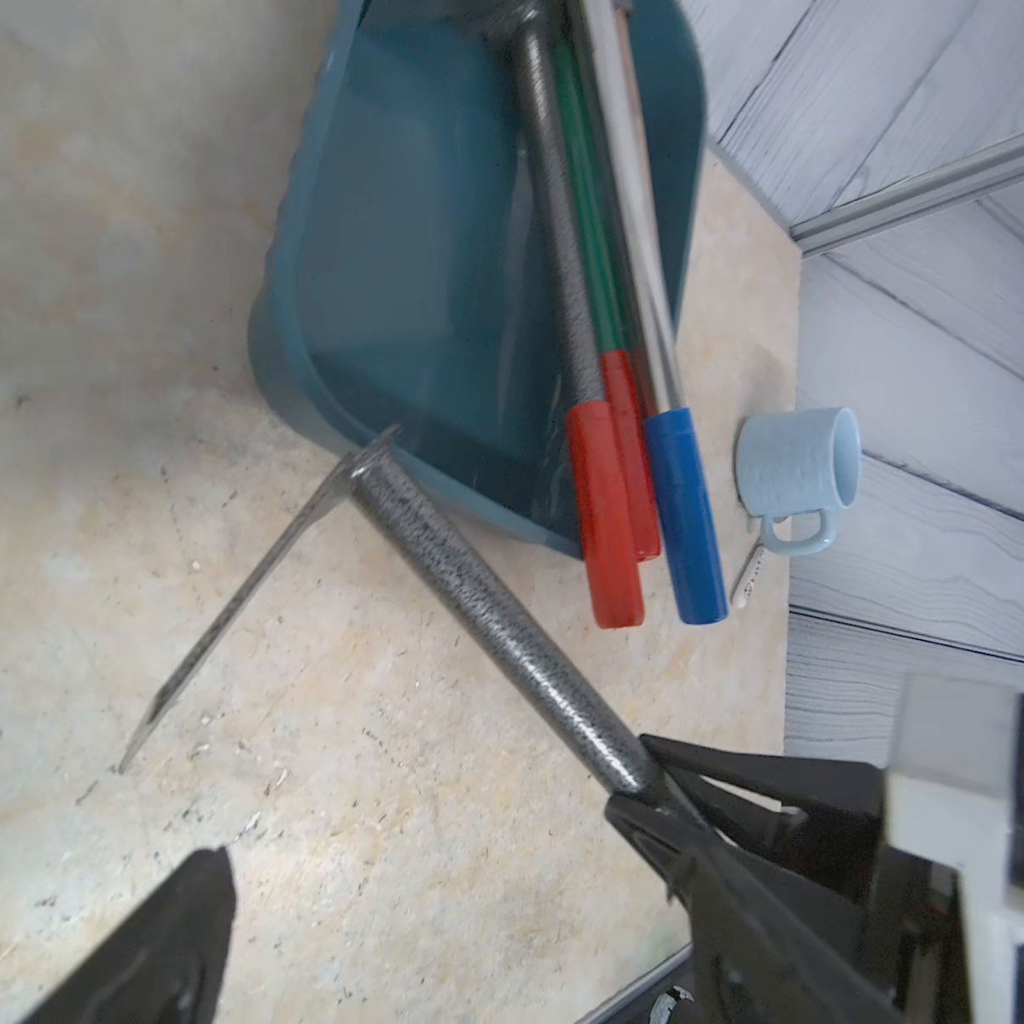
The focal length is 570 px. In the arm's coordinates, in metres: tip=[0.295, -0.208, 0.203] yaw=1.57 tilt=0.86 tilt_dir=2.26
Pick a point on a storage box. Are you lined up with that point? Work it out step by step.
Storage box: at (398, 224)
Where the gripper would land if lowered straight down: (139, 687)
Error right in the image ≈ 0.125 m
Error up in the image ≈ 0.221 m
Image right, in the arm's axes = (cos(yaw), sin(yaw)) = (cos(1.57), sin(1.57)) = (0.001, 1.000)
Image up, in the arm's axes = (-sin(yaw), cos(yaw)) = (-1.000, 0.001)
Move = error right × image right + error up × image up = 0.125 × (0.001, 1.000) + 0.221 × (-1.000, 0.001) = (-0.221, 0.125) m
Goal = tip + move = (0.295, -0.208) + (-0.221, 0.125) = (0.074, -0.083) m
Distance to move = √((-0.221)² + 0.125²) = 0.254 m
Lined up (within 0.02 m)? 0.254 ≥ 0.02, so no
